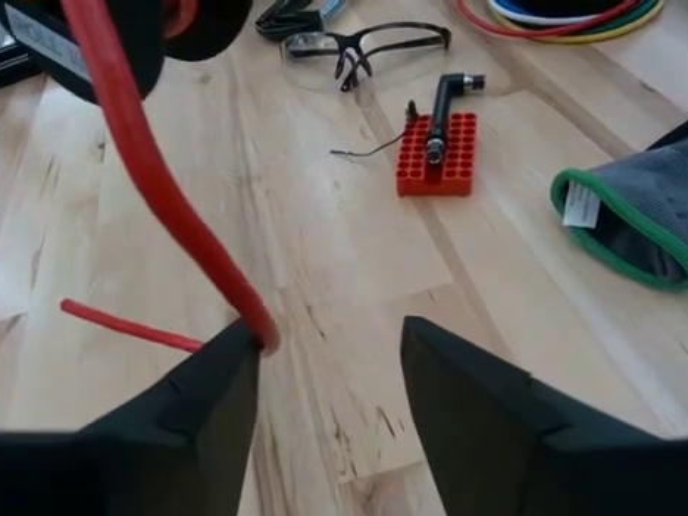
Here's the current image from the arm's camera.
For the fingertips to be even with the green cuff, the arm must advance 0.122 m.
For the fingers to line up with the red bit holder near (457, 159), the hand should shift 0.095 m right.
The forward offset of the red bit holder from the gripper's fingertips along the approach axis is 0.197 m.
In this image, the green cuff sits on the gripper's right.
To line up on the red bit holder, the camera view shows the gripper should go up.
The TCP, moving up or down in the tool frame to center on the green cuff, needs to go 0.004 m up.
